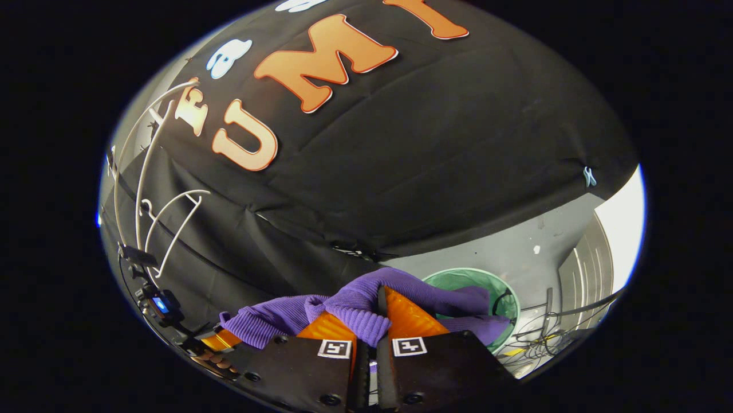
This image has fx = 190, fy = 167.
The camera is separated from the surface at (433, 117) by 531 mm.
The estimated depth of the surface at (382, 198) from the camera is 888 mm.
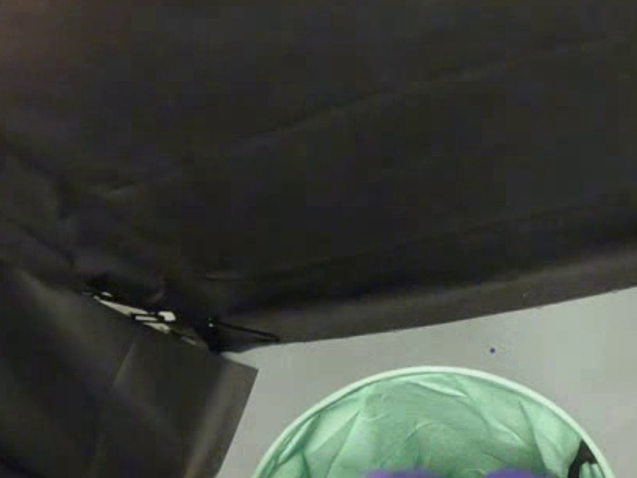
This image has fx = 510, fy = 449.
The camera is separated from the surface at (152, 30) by 636 mm.
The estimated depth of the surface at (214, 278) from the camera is 1180 mm.
